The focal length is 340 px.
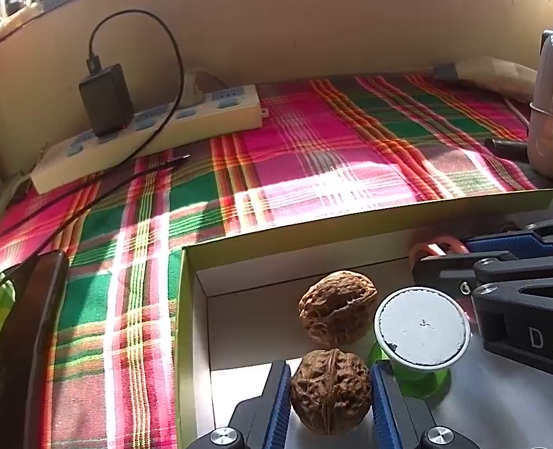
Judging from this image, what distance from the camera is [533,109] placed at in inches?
8.01

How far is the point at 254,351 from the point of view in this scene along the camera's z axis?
0.140m

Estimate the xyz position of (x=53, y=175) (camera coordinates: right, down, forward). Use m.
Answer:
(-0.237, -0.061, 0.305)

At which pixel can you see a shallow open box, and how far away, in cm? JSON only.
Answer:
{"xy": [189, 294], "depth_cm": 13.7}

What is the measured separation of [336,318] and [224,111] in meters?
0.243

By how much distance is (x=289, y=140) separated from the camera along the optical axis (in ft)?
0.955

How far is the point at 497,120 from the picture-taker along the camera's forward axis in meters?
0.319

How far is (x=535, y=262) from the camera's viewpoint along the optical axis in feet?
0.257

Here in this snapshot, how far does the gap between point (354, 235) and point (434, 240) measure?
39mm

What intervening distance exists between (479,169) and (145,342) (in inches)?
10.21

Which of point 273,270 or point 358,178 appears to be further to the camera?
point 358,178

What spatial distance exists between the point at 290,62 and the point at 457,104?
21.9 centimetres

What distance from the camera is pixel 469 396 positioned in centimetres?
10.8

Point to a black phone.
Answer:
(11, 372)

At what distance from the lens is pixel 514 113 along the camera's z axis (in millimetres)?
337

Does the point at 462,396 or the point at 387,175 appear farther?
the point at 387,175

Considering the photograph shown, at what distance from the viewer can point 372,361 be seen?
12.6 cm

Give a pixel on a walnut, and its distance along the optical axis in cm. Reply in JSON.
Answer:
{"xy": [329, 391], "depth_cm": 9.8}

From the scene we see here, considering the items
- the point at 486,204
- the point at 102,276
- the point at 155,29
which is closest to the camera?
the point at 486,204

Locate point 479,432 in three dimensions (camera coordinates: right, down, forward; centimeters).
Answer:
(7.6, 7.8, 9.5)
